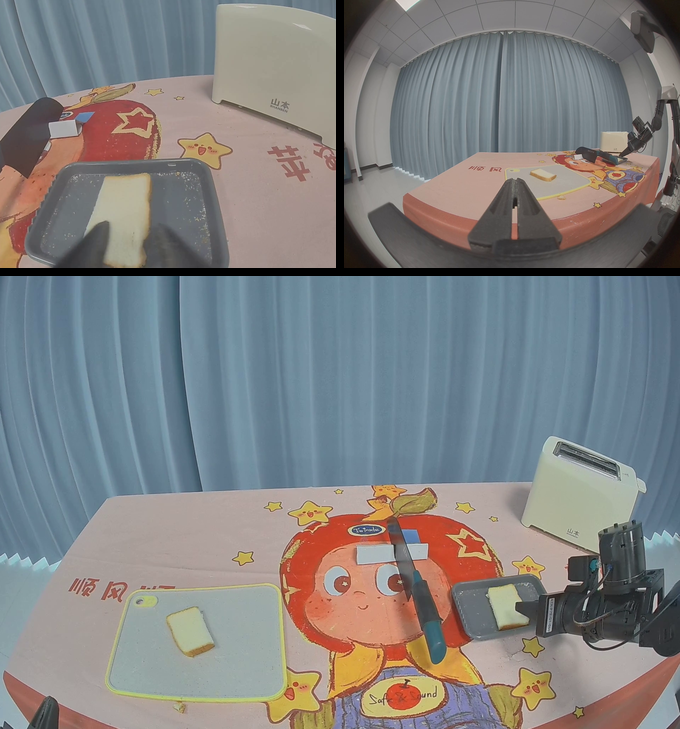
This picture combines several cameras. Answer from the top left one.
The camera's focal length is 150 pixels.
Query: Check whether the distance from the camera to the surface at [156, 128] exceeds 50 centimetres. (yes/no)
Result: no
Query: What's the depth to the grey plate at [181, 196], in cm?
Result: 13.0 centimetres
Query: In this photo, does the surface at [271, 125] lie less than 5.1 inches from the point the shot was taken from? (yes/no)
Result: no
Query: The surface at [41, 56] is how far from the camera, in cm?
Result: 71.0 centimetres
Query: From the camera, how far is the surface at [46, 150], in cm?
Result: 19.1 centimetres
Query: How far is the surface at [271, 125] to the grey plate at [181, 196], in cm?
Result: 18.0 centimetres
